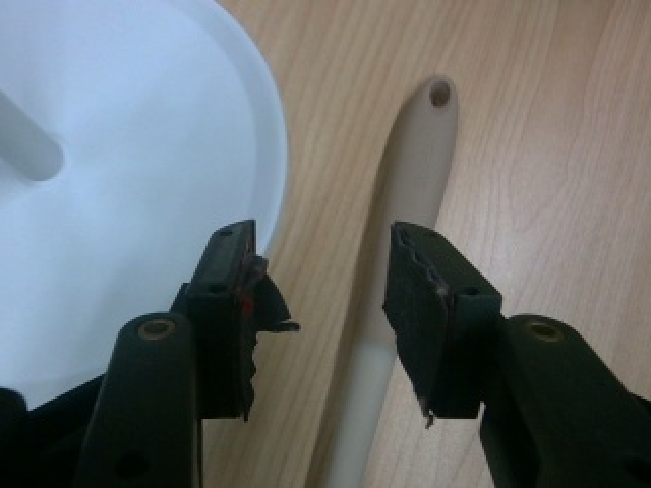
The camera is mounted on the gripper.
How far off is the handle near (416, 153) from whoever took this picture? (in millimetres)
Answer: About 180 millimetres.
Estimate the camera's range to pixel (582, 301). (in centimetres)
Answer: About 18.6 centimetres.
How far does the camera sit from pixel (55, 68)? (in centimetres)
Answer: About 19.0 centimetres.
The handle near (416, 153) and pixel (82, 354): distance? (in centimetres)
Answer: About 15.2 centimetres.
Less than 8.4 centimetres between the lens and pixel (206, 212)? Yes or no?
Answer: No.
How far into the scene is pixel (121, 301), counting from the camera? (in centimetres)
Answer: About 16.7 centimetres.
